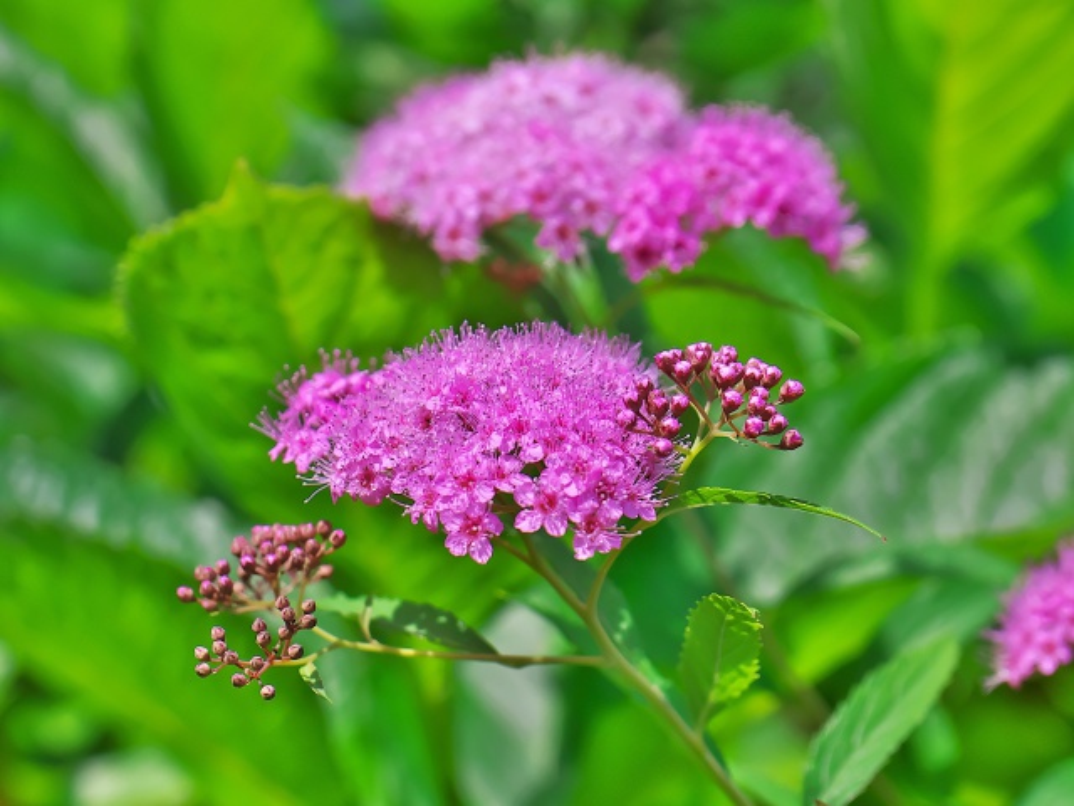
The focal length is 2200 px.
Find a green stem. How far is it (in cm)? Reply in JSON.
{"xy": [435, 654], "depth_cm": 24.7}
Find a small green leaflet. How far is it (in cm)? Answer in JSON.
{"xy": [754, 499], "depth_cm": 22.1}
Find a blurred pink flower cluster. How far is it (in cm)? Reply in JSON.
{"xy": [594, 165], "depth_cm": 30.6}
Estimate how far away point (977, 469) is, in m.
0.380
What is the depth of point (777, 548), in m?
0.377
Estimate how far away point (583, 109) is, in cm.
32.8
